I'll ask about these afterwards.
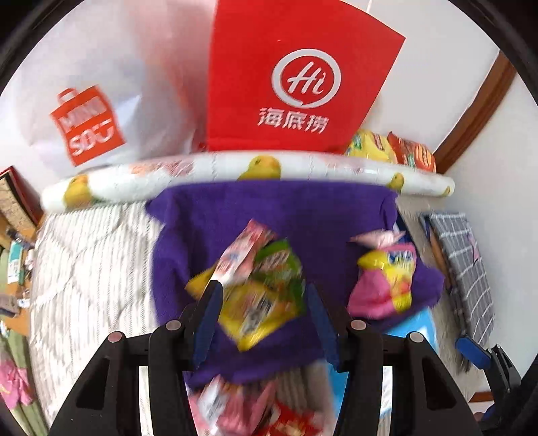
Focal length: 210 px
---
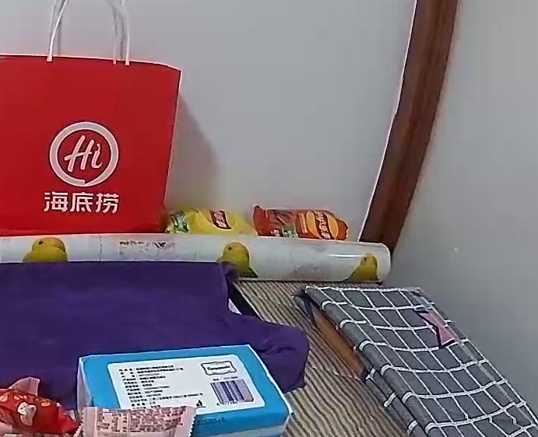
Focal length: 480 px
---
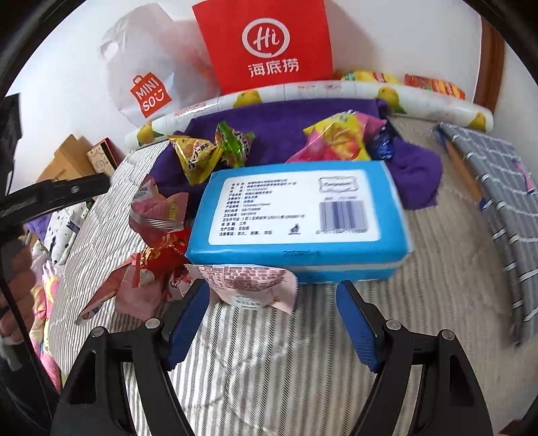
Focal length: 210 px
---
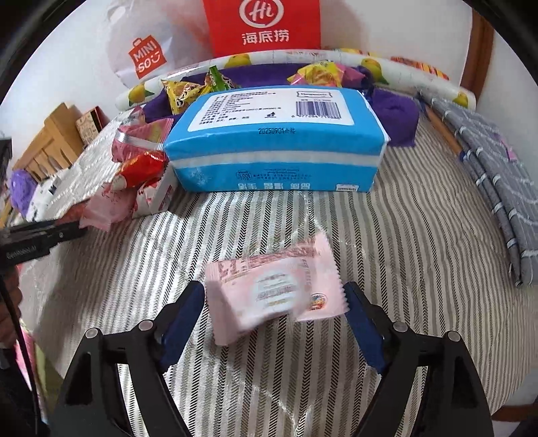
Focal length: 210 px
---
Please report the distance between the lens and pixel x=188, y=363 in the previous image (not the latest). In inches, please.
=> 5.6 in
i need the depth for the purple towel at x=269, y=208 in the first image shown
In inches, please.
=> 10.4 in
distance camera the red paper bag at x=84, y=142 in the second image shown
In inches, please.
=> 21.6 in
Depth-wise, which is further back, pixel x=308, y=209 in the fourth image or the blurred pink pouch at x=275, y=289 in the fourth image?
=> pixel x=308, y=209 in the fourth image
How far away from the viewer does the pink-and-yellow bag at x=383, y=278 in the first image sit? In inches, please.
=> 7.7 in
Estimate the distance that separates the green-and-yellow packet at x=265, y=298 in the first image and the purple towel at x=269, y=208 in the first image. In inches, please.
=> 5.2 in
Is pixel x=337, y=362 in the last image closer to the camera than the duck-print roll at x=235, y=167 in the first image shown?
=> yes
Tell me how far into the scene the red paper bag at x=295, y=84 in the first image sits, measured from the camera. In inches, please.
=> 7.6 in
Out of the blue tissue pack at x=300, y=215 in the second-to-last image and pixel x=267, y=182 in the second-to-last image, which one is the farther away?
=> pixel x=267, y=182 in the second-to-last image
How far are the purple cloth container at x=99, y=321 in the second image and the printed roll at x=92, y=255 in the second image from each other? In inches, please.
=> 3.7 in
